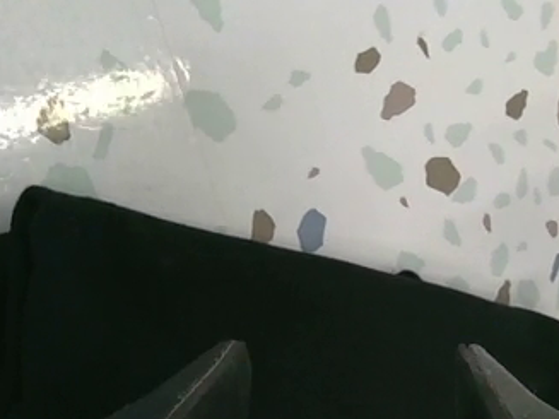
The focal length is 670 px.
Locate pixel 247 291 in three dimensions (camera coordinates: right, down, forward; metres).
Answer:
(-0.010, 0.026, 0.212)

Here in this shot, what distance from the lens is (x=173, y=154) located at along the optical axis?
0.208 m

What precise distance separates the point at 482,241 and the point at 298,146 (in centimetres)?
10.6

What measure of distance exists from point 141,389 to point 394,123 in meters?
0.136

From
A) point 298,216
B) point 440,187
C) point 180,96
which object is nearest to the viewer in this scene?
point 180,96

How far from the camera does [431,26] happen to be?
27.0cm

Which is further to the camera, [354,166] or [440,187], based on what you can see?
[440,187]

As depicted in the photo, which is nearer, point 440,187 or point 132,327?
point 132,327

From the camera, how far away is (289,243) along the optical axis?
0.757 ft

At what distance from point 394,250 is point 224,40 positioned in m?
0.101

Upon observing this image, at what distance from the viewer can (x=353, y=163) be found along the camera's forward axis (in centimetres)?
24.7

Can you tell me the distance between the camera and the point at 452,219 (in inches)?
10.90

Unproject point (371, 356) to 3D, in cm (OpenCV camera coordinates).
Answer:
(3.4, 5.5, 24.3)

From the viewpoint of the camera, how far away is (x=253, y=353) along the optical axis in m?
0.215

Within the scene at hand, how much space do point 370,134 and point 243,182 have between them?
0.190 feet

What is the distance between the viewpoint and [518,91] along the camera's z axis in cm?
30.3

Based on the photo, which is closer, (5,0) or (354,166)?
(5,0)

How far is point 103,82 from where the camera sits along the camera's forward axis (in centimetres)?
19.7

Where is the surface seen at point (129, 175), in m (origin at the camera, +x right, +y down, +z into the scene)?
(-0.042, -0.010, 0.201)

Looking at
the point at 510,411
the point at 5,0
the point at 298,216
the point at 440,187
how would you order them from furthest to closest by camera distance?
the point at 440,187 → the point at 298,216 → the point at 5,0 → the point at 510,411

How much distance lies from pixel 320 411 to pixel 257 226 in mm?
69

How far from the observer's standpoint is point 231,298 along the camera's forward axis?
209 mm
